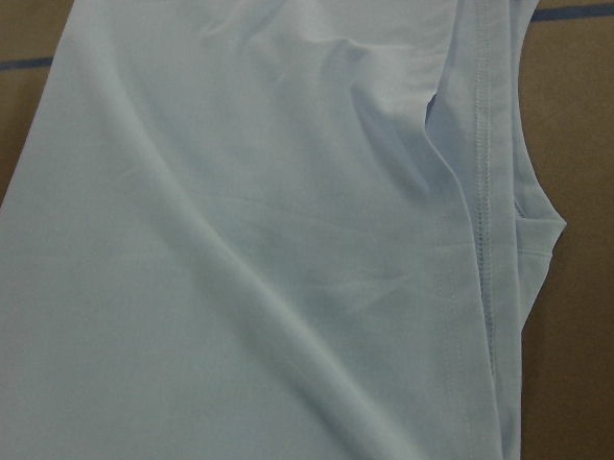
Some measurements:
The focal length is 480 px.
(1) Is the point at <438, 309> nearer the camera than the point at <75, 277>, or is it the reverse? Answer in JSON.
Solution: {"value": "point at <438, 309>"}
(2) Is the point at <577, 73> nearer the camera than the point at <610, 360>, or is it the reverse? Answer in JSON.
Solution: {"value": "point at <610, 360>"}
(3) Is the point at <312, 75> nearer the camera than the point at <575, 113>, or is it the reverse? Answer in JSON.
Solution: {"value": "point at <575, 113>"}
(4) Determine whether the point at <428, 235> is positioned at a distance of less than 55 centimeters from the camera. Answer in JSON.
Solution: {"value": true}
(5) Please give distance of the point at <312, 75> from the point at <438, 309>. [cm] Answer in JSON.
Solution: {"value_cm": 17.6}
